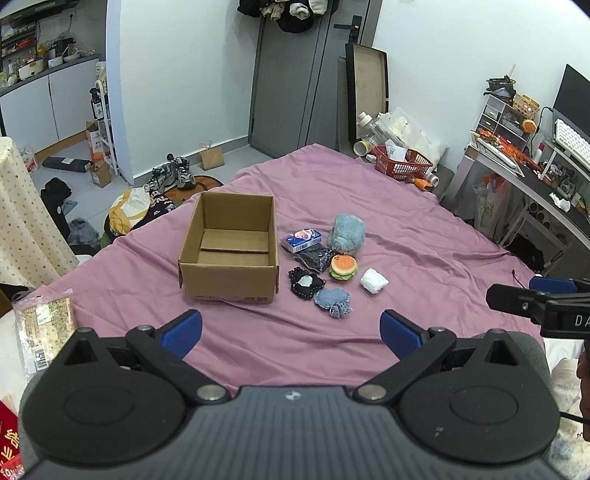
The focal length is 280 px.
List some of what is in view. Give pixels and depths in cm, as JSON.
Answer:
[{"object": "cardboard box", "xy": [231, 251], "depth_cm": 52.1}, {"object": "bed", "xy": [424, 236], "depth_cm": 62.5}]

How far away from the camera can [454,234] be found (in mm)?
652

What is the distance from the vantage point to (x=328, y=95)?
1300 millimetres

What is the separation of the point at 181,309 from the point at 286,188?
413 millimetres

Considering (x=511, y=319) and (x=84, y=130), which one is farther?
(x=84, y=130)

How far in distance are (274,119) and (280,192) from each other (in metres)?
1.153

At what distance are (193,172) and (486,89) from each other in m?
1.494

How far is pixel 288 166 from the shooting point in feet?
2.565

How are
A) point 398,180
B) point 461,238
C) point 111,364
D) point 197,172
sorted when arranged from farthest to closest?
point 197,172, point 398,180, point 461,238, point 111,364

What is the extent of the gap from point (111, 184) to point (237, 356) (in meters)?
1.457

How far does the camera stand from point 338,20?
3.316 feet

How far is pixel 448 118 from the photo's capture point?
959mm

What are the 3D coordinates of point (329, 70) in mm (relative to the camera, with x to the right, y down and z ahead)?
(198, -919, 1210)

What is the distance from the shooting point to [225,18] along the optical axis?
1.083m

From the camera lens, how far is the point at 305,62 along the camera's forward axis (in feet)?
4.164

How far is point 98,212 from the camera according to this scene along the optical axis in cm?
115.5

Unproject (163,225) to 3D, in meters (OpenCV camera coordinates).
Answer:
(-0.279, -0.047, 0.551)

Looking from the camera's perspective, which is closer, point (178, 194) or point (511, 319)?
point (511, 319)
